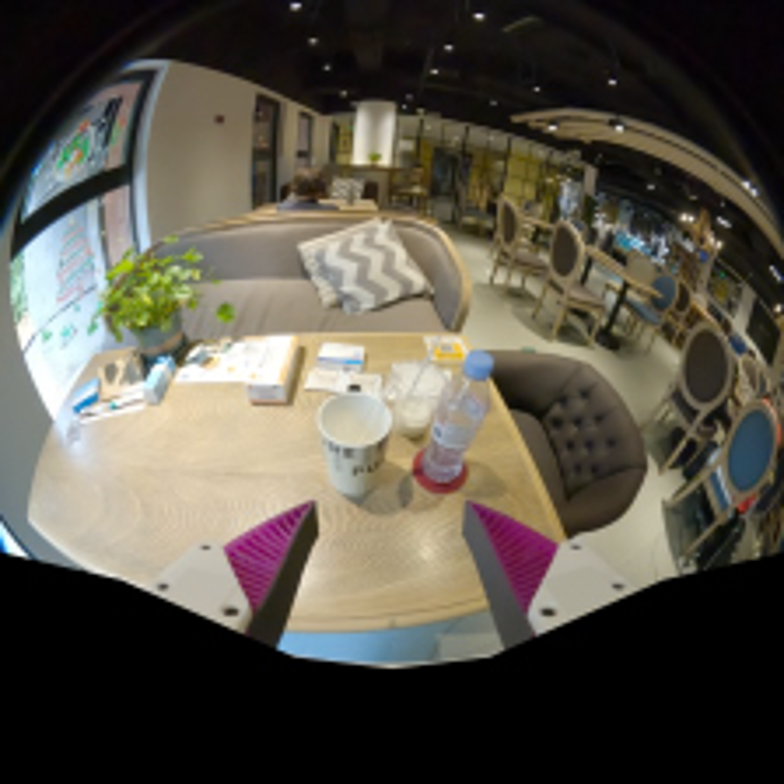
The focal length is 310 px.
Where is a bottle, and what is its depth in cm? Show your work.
Position in the image: (463, 404)
Edges: (439, 408), (477, 425)
Size in pixels = √((477 − 439)² + (425 − 408)²) = 42 px
Real size ≈ 5.0 cm
Distance = focal length × real size / size in pixels = 310 × 5.0 / 42 = 36.9 cm
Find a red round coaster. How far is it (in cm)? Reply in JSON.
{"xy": [421, 477], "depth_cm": 46.1}
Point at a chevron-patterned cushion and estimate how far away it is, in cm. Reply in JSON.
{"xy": [372, 267], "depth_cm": 124.5}
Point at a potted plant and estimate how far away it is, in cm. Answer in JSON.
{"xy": [145, 295], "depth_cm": 44.7}
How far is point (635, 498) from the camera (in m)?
0.499
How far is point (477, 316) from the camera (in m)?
2.431
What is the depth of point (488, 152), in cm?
442.4
